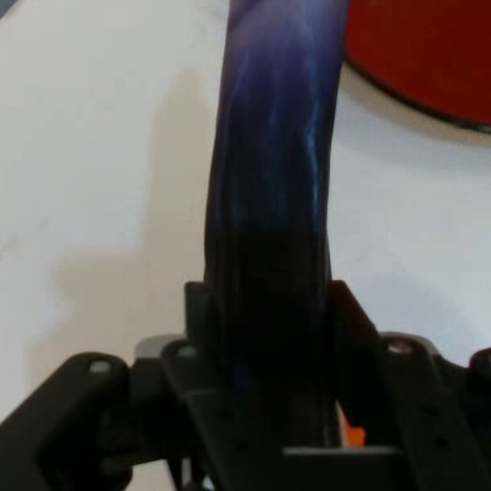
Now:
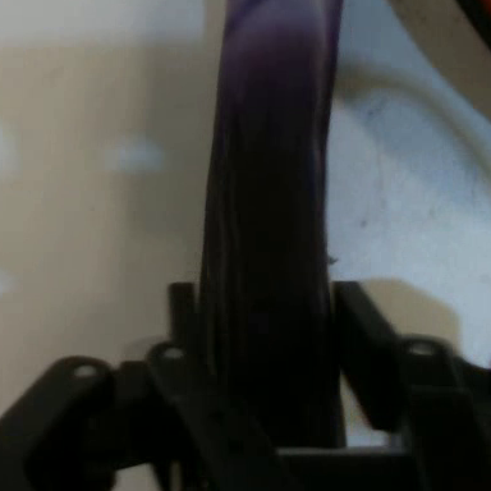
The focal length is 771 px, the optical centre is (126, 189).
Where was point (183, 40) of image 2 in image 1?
[187, 65]
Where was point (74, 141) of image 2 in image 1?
[130, 116]
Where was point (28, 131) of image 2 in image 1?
[106, 112]
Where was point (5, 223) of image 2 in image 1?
[93, 158]
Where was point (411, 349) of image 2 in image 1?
on the gripper
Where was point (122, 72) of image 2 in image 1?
[156, 82]
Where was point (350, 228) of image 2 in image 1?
hidden
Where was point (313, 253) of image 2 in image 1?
moved
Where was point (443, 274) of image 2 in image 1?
hidden
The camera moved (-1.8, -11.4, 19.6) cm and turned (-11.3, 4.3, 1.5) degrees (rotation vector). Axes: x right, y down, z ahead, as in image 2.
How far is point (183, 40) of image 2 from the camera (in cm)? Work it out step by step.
Same point in image 1: (187, 65)
Lens distortion: small
Without the rotation = (187, 65) rotated by (11.3, -4.3, -1.5) degrees = (125, -99)
Disparity in y = -99 - 40 = -139 px
Pixels from centre = -99 - 189 = -288 px
Depth = (focal length × move down - pixels from centre × move ahead) / disparity = (771 × (-11.4) - (-288) × 19.6) / (-139) = (-8789.4 - (-5644.8)) / (-139) = -3144.6 / (-139) = 22.6 cm
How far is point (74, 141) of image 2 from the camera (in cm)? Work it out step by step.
Same point in image 1: (130, 116)
Lens distortion: small
Without the rotation = (130, 116) rotated by (11.3, -4.3, -1.5) degrees = (67, -42)
Disparity in y = -42 - 141 = -183 px
Pixels from centre = -42 - 189 = -231 px
Depth = (focal length × move down - pixels from centre × move ahead) / disparity = (771 × (-11.4) - (-231) × 19.6) / (-183) = (-8789.4 - (-4527.6)) / (-183) = -4261.8 / (-183) = 23.3 cm
